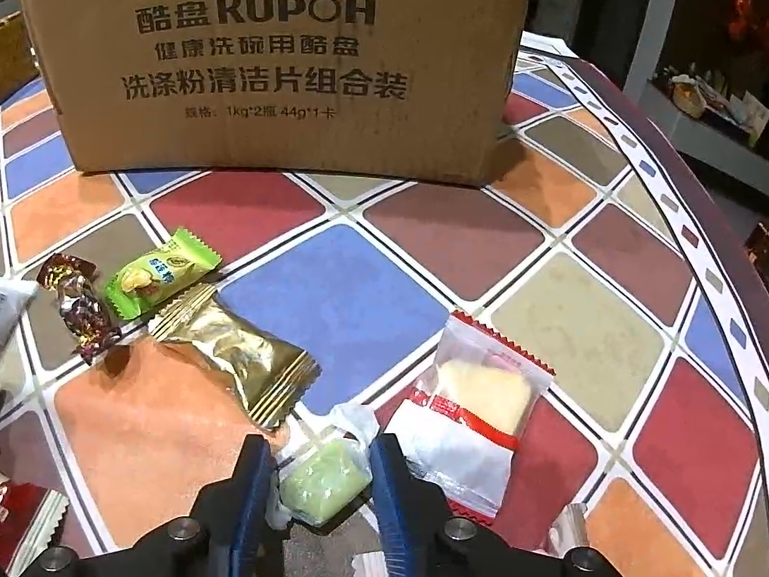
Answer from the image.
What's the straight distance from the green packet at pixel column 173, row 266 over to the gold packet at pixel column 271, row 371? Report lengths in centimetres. It's about 5.8 cm.
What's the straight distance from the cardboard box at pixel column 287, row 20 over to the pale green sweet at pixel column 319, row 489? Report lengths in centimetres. It's about 17.0 cm.
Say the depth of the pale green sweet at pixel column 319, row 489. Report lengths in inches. I'd estimate 4.4 in.
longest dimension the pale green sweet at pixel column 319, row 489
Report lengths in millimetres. I'd guess 25 mm.
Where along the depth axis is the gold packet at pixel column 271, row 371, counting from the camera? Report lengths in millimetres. About 137 mm.
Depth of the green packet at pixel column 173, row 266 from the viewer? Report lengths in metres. It's 0.156 m away.
